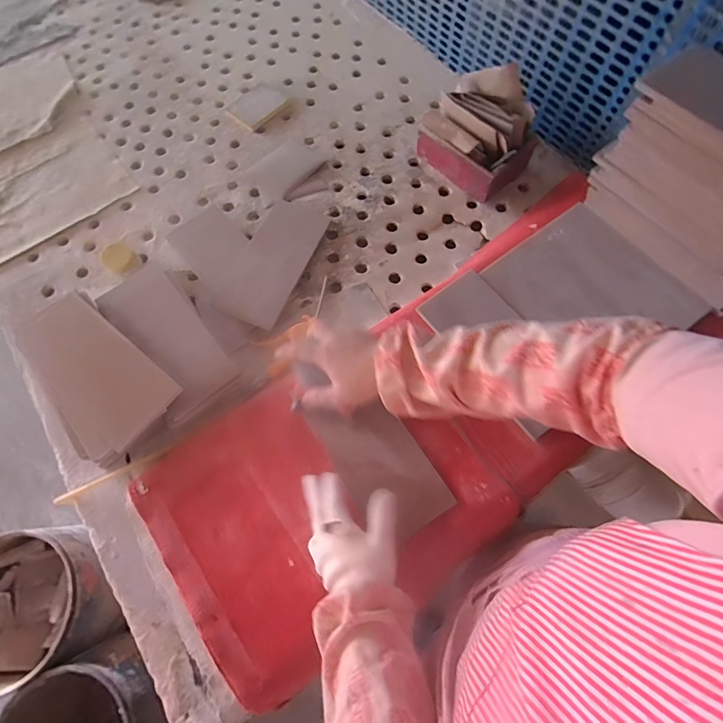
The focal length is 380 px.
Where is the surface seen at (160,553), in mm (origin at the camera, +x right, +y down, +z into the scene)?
(-286, 273, 535)

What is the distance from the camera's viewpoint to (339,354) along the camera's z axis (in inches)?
17.47

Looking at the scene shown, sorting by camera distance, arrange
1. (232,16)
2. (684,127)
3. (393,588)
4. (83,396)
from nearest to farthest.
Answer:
(393,588), (684,127), (83,396), (232,16)

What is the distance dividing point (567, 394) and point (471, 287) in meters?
0.362

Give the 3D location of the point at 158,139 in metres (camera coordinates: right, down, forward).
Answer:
(-0.468, -0.512, 0.868)

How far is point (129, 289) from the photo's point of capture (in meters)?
0.642

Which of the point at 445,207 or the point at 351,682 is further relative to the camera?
the point at 445,207

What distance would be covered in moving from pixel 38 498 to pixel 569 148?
1942 millimetres

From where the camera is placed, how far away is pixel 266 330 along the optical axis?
672 millimetres

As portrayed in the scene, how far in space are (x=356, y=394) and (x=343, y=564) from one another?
19.7 centimetres

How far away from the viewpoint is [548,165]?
2.552ft

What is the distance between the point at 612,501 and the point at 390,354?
66.2cm

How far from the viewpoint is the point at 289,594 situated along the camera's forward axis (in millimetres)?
507

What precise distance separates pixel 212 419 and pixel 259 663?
1.096 ft

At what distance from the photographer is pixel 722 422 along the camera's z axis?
213mm

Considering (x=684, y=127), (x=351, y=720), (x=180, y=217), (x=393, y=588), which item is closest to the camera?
(x=351, y=720)

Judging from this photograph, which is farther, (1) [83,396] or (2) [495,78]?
(2) [495,78]

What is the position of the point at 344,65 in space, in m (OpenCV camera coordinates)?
(-0.040, -0.715, 0.911)

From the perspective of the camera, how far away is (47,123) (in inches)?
35.10

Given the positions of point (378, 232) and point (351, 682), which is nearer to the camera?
point (351, 682)

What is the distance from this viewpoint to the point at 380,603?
39.9 centimetres

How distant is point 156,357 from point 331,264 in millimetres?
350

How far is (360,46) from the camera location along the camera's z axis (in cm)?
92.6
